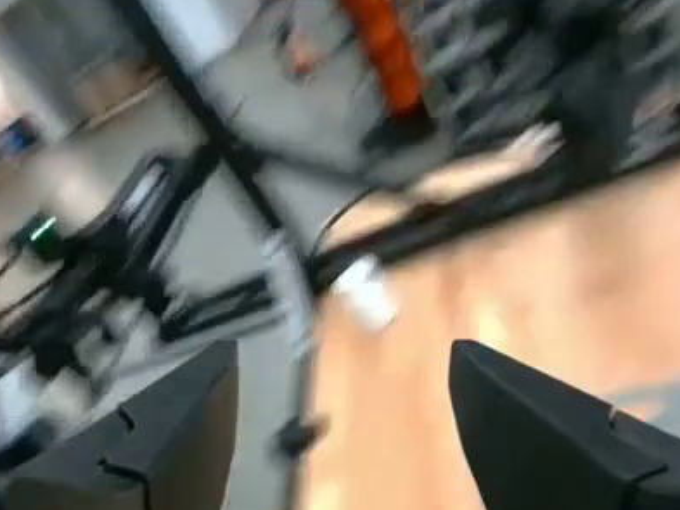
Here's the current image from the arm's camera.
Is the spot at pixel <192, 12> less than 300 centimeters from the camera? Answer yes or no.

no

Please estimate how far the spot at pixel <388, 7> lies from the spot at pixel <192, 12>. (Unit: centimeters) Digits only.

302

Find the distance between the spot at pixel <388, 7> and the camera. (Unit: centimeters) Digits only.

241

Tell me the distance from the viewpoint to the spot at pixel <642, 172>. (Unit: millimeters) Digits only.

645

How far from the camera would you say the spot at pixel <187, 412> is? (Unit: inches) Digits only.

3

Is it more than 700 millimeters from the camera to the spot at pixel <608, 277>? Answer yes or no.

no

